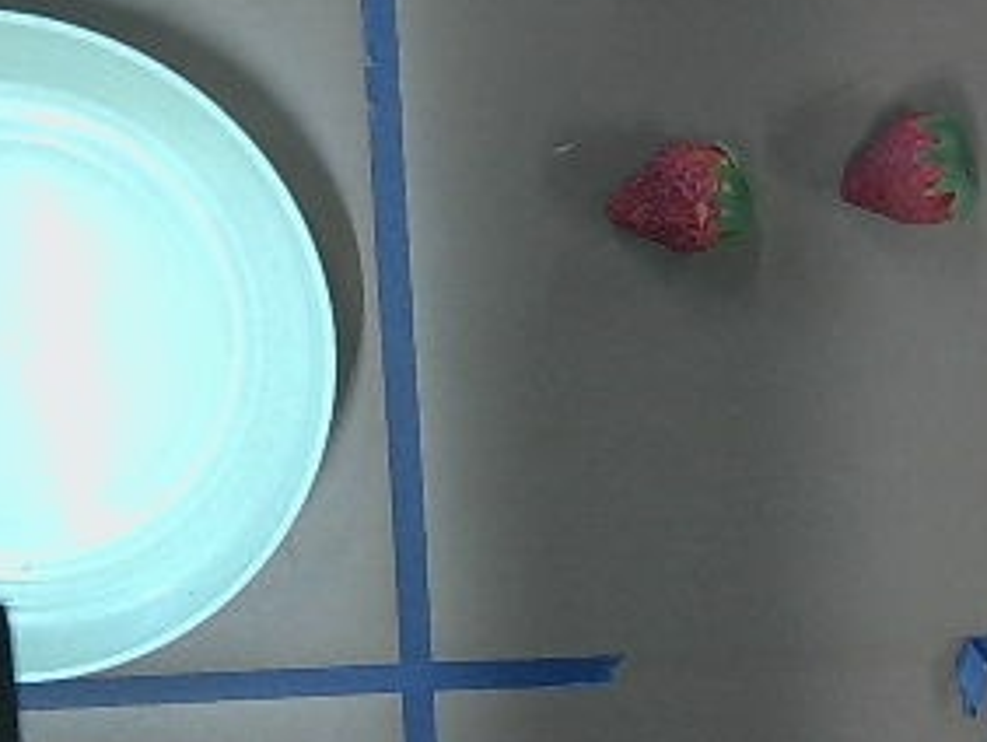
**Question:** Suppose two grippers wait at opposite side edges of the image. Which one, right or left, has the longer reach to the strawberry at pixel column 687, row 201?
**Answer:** left

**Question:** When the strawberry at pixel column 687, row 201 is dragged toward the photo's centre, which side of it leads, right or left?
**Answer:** left

